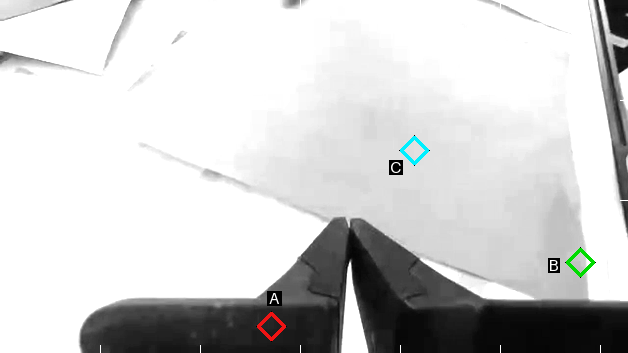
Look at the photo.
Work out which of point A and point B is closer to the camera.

point A

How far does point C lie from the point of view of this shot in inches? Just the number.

8.6

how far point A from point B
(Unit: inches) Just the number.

9.6

